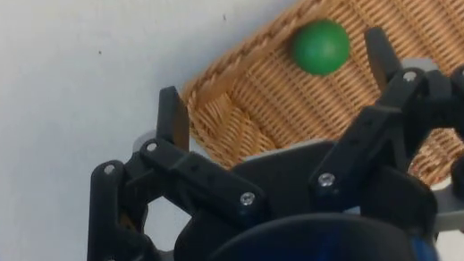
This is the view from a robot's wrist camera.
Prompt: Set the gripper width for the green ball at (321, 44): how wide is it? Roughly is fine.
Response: 4 centimeters.

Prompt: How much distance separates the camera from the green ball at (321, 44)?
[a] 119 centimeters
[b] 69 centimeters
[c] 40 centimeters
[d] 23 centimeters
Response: c

